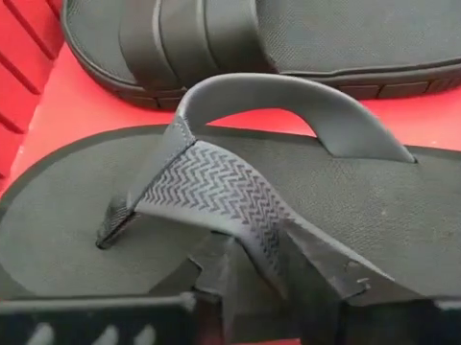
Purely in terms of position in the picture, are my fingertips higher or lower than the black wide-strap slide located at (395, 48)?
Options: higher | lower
lower

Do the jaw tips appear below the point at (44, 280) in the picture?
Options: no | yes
no

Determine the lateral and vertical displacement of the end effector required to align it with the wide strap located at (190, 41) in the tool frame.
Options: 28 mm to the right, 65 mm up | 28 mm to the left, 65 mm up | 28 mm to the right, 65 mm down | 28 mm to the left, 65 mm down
28 mm to the left, 65 mm up

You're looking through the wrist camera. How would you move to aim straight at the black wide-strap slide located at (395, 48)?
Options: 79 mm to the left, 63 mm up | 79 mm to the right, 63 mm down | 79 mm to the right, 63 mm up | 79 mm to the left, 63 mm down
79 mm to the right, 63 mm up

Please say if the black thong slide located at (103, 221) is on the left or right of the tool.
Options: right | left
left

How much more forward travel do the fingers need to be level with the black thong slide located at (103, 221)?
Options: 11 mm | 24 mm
24 mm

